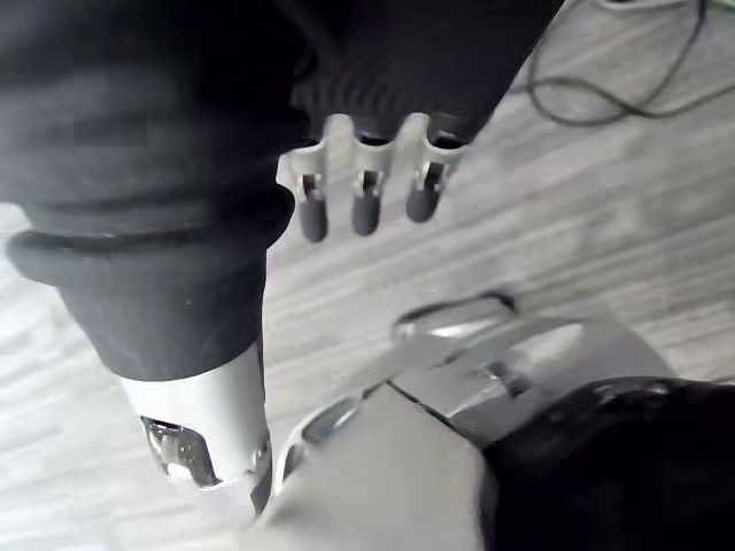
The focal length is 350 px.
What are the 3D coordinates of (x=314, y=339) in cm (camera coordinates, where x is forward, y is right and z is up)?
(67.9, -8.8, -10.3)

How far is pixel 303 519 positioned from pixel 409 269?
0.567m

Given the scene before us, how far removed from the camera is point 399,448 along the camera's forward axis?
4.95 inches

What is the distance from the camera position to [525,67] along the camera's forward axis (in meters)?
0.609

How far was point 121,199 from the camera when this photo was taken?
46mm

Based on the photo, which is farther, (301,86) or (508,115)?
(508,115)

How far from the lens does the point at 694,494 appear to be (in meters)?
0.099

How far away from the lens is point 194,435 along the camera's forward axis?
6.7 centimetres

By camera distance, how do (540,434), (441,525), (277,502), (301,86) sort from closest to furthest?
(301,86)
(277,502)
(441,525)
(540,434)

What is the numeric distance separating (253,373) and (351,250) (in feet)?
1.956

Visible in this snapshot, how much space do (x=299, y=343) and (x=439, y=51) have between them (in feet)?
2.152

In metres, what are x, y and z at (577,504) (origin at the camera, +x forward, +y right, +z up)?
(0.111, 0.070, -0.070)

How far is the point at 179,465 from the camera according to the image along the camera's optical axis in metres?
0.070

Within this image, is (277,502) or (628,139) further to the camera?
(628,139)

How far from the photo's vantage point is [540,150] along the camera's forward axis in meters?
0.602

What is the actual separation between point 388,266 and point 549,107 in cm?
38.7

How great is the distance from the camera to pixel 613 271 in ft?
1.883

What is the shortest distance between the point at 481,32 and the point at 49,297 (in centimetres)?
111.8

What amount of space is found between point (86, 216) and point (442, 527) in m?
0.125

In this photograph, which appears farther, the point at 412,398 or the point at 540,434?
the point at 412,398

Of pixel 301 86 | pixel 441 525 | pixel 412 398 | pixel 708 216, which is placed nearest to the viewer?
pixel 301 86

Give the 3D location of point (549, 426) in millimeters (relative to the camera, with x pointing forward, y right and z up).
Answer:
(147, 80, -59)

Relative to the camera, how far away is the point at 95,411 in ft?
2.670
